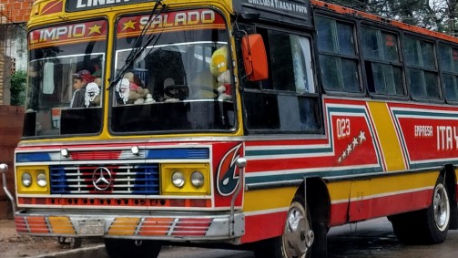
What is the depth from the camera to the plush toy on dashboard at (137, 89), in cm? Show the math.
Edge pixels: (131, 72), (131, 103)
Actual size parallel to the image plane ~ 30.2 cm
Size in the image = 103 - 72 = 31 px
Focal length ~ 780 px
Depth = focal length * actual size / size in the image = 780 * 30.2 / 31 = 759.9 cm
